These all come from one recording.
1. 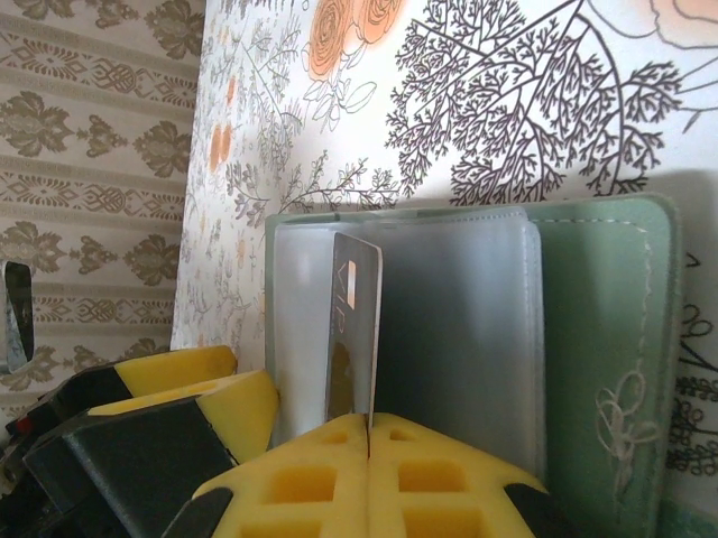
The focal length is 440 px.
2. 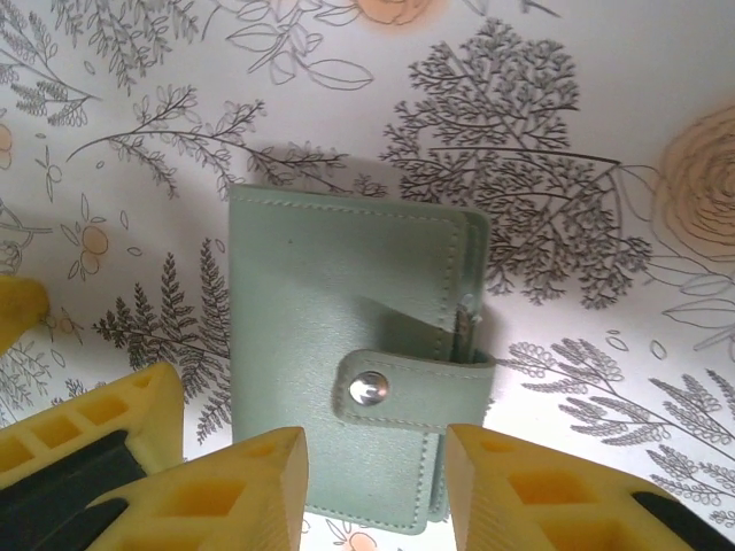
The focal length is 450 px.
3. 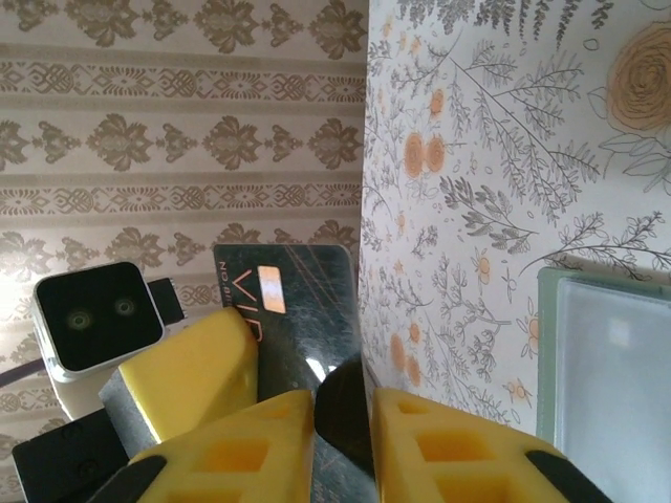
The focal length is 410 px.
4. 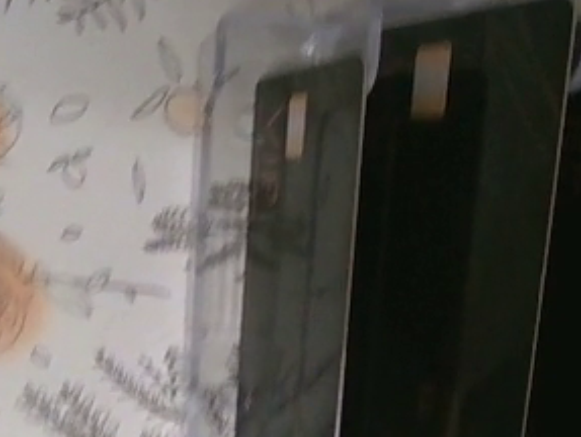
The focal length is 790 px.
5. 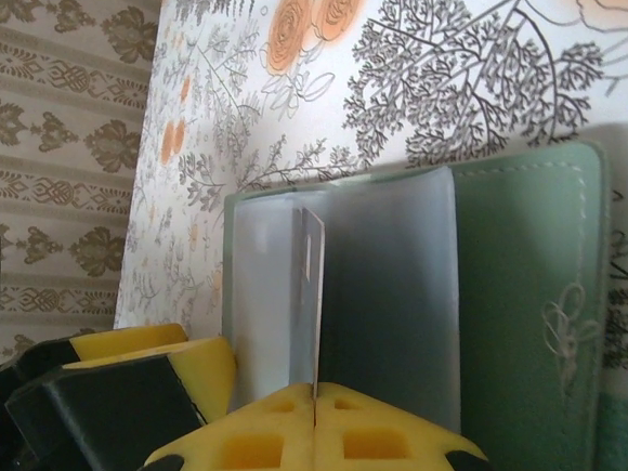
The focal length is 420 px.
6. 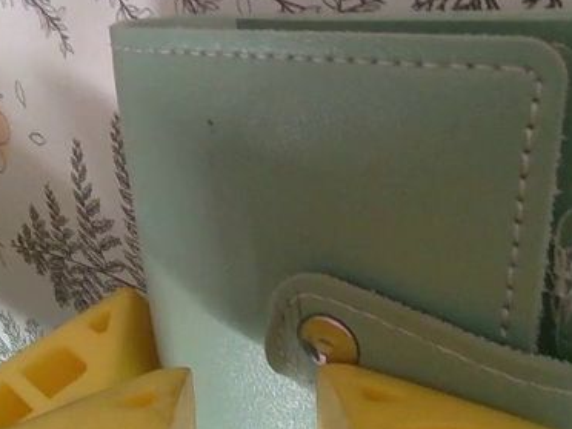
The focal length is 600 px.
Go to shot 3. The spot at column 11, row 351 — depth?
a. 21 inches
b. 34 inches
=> a
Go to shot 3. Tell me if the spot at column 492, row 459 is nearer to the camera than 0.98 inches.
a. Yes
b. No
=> b
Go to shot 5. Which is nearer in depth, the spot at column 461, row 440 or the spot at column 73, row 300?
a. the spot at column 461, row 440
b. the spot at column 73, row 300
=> a
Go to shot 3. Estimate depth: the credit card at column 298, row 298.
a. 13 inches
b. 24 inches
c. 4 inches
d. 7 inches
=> c
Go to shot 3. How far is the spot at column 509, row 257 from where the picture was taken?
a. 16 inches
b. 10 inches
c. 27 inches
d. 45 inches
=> b
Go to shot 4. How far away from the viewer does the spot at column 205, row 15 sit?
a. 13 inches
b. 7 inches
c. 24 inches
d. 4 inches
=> b
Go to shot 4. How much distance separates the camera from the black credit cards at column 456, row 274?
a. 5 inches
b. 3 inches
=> a
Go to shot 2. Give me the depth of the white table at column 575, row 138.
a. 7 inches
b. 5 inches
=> b
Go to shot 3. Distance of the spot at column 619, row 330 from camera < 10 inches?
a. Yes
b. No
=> a
